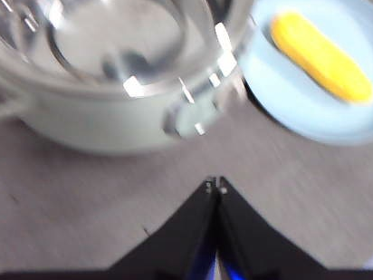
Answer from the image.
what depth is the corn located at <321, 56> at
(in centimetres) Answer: Maybe 45.4cm.
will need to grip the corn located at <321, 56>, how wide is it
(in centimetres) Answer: That'd be about 4.5cm.
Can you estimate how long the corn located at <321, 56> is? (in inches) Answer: Around 5.7in, longest side.
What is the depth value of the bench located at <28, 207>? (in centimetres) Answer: I'd say 38.1cm.
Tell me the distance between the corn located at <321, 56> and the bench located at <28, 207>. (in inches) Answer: Close to 13.1in.
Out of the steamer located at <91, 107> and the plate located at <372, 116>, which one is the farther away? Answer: Looks like the plate.
